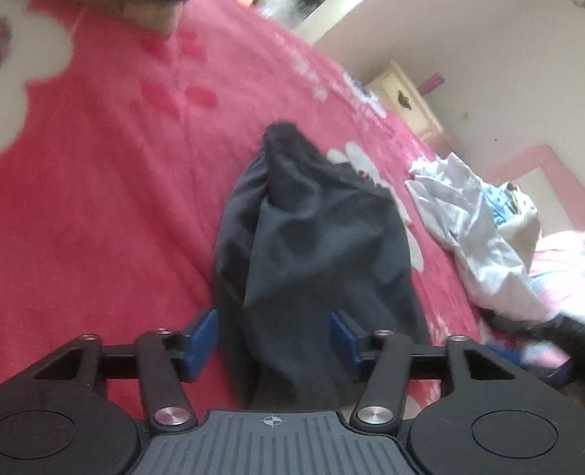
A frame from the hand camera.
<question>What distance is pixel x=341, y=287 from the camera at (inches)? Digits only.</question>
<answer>10.8</answer>
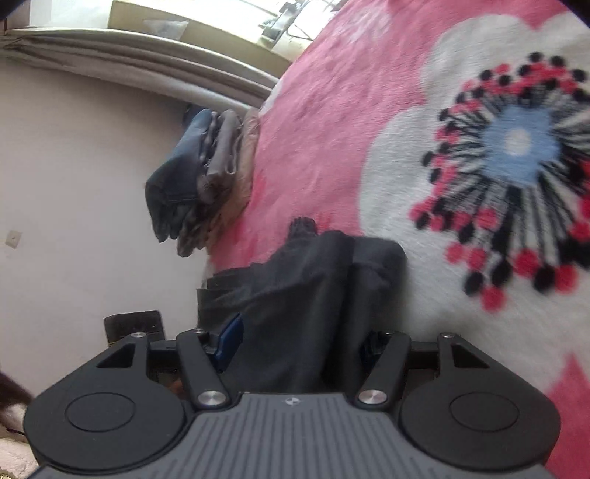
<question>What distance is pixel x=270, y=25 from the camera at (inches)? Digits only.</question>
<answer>56.2</answer>
